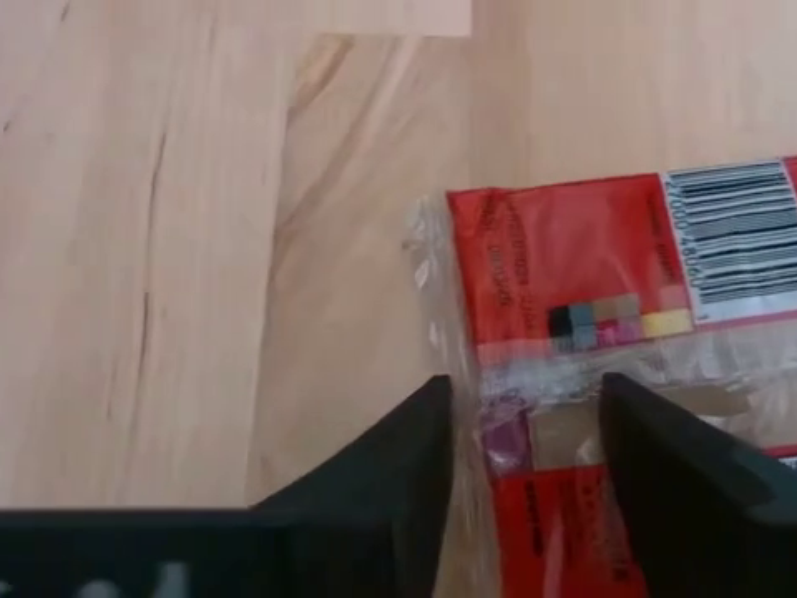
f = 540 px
Along where the gripper points, the separation between its tips and the popcorn bag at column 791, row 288 is 0.6 cm.
To grasp the popcorn bag, the jaws have to slide right.
According to the wrist camera, the popcorn bag sits relative to the claw's center line at 2.1 cm up.
